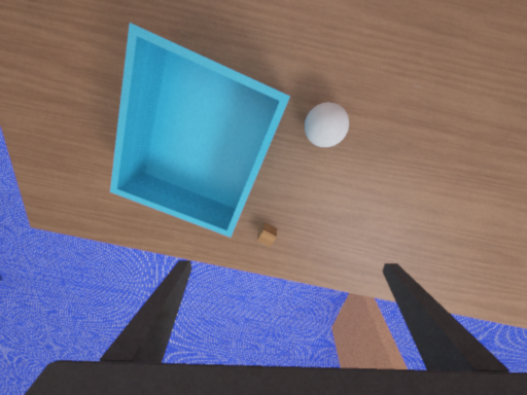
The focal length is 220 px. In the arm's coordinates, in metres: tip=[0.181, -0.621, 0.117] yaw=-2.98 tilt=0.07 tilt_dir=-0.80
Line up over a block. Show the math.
Block: at (267, 235)
Going straight down, the gripper lands at: (282, 174)
Gap right in the picture: about -0.018 m
Gap up in the picture: about -0.076 m
Picture right, in the arm's axes = (cos(yaw), sin(yaw)) = (cos(-2.98), sin(-2.98)) = (-0.987, -0.161)
Picture up, in the arm's axes = (-sin(yaw), cos(yaw)) = (0.161, -0.987)
Move = gap right * picture right + gap up * picture up = -0.018 * (-0.987, -0.161) + (-0.076) * (0.161, -0.987) = (0.006, 0.078) m
Goal = tip + move = (0.181, -0.621) + (0.006, 0.078) = (0.187, -0.543) m
Length of the move = sqrt(0.006^2 + 0.078^2) = 0.078 m
Lined up already (within 0.02 m)? 0.078 >= 0.02, so no
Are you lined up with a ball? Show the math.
Ball: at (326, 124)
Going straight down, the gripper lands at: (282, 174)
Gap right in the picture: about 0.036 m
Gap up in the picture: about 0.062 m
Picture right, in the arm's axes = (cos(yaw), sin(yaw)) = (cos(-2.98), sin(-2.98)) = (-0.987, -0.161)
Picture up, in the arm's axes = (-sin(yaw), cos(yaw)) = (0.161, -0.987)
Move = gap right * picture right + gap up * picture up = 0.036 * (-0.987, -0.161) + 0.062 * (0.161, -0.987) = (-0.026, -0.067) m
Goal = tip + move = (0.181, -0.621) + (-0.026, -0.067) = (0.155, -0.688) m
Length of the move = sqrt((-0.026)^2 + (-0.067)^2) = 0.072 m
Lined up (within 0.02 m)? 0.072 >= 0.02, so no
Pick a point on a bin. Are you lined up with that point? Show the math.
Bin: at (189, 133)
Going straight down, the gripper lands at: (282, 174)
Gap right in the picture: about -0.108 m
Gap up in the picture: about 0.048 m
Picture right, in the arm's axes = (cos(yaw), sin(yaw)) = (cos(-2.98), sin(-2.98)) = (-0.987, -0.161)
Picture up, in the arm's axes = (-sin(yaw), cos(yaw)) = (0.161, -0.987)
Move = gap right * picture right + gap up * picture up = -0.108 * (-0.987, -0.161) + 0.048 * (0.161, -0.987) = (0.114, -0.030) m
Goal = tip + move = (0.181, -0.621) + (0.114, -0.030) = (0.295, -0.651) m
Length of the move = sqrt(0.114^2 + (-0.030)^2) = 0.118 m
Lined up (within 0.02 m)? 0.118 >= 0.02, so no
